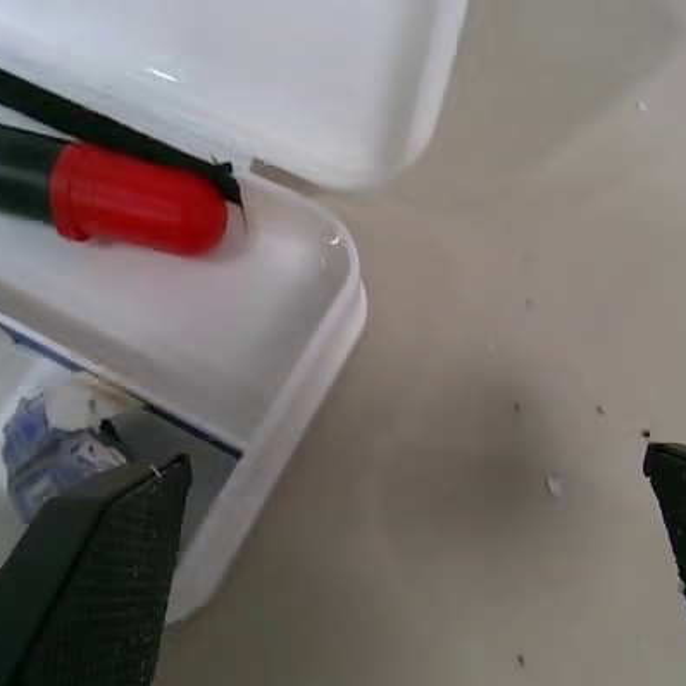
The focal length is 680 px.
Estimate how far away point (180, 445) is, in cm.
13.1
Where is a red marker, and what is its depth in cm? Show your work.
Position in the image: (88, 190)
Edge pixels: (10, 212), (30, 133)
Apparent size = √((30 − 10)² + (212 − 133)²) = 81 px
Physical size ≈ 1.6 cm
Depth = focal length × physical size / apparent size = 680 × 1.6 / 81 = 13.4 cm
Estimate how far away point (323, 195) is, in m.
0.15
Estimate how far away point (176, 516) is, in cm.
9.9
